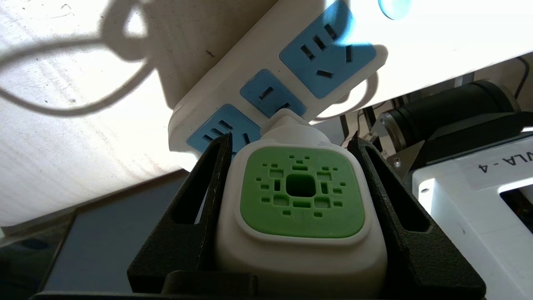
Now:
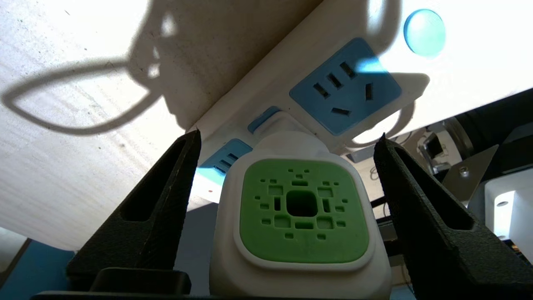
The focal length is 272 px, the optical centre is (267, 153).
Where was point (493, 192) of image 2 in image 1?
[418, 180]
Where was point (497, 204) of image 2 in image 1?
[421, 191]
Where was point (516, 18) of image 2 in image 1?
[428, 15]
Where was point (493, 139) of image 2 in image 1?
[420, 135]
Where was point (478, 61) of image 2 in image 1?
[402, 49]
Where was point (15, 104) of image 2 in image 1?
out of view
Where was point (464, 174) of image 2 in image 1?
[397, 164]
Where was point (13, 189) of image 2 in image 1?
out of view
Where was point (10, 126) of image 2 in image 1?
out of view
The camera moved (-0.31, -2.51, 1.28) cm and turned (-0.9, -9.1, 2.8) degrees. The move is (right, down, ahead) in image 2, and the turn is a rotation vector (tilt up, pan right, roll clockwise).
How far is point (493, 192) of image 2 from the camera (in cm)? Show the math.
Same point in image 1: (418, 180)
Lens distortion: small
Corrected for the turn = (418, 180) rotated by (0.9, 9.1, -2.8) degrees = (482, 169)
Disparity in y = 169 - 192 = -23 px
Pixels from centre = 169 - 153 = 16 px
Depth = (focal length × move down - pixels from centre × move ahead) / disparity = (272 × (-2.51) - 16 × 1.28) / (-23) = (-682.72 - 20.48) / (-23) = -703.2 / (-23) = 30.6 cm
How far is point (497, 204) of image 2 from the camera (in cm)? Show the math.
Same point in image 1: (421, 191)
Lens distortion: small
Corrected for the turn = (421, 191) rotated by (0.9, 9.1, -2.8) degrees = (486, 181)
Disparity in y = 181 - 204 = -23 px
Pixels from centre = 181 - 153 = 28 px
Depth = (focal length × move down - pixels from centre × move ahead) / disparity = (272 × (-2.51) - 28 × 1.28) / (-23) = (-682.72 - 35.84) / (-23) = -718.56 / (-23) = 31.2 cm
